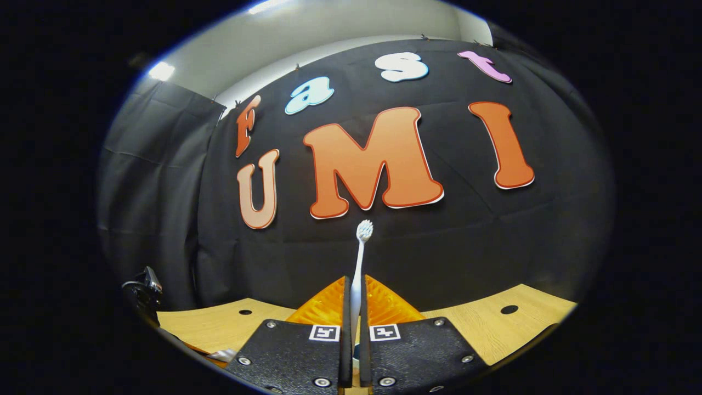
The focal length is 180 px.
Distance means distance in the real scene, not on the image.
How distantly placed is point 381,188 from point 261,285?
63.7 centimetres

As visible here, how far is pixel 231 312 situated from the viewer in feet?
1.34

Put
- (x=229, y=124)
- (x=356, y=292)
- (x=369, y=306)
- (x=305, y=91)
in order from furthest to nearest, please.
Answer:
(x=229, y=124), (x=305, y=91), (x=356, y=292), (x=369, y=306)

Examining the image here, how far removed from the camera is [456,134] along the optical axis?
36.3 cm

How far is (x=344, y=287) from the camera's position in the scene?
4.84 inches

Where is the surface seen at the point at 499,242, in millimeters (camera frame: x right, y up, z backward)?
(386, -119, -331)

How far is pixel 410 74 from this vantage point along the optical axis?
403 millimetres

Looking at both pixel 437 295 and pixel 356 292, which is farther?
pixel 437 295

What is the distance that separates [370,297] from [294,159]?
0.51 meters

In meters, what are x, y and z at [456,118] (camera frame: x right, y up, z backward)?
(0.277, 0.257, -0.361)

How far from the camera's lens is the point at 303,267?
510mm

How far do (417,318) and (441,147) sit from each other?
0.42 m

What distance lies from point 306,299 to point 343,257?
0.25m

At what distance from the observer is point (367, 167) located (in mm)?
436

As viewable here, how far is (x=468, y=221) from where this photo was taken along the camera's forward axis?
36.2cm

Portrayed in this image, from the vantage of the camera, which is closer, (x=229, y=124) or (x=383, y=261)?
(x=383, y=261)

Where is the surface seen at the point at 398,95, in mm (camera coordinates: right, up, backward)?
(136, 357, -415)

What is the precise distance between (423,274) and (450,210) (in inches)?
7.88

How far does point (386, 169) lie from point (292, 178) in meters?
0.29

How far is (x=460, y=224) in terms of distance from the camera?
0.37 metres

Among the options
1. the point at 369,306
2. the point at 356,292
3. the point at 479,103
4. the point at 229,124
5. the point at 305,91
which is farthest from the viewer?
the point at 229,124

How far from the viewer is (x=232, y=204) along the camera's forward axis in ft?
2.12

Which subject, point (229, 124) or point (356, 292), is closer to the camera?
point (356, 292)
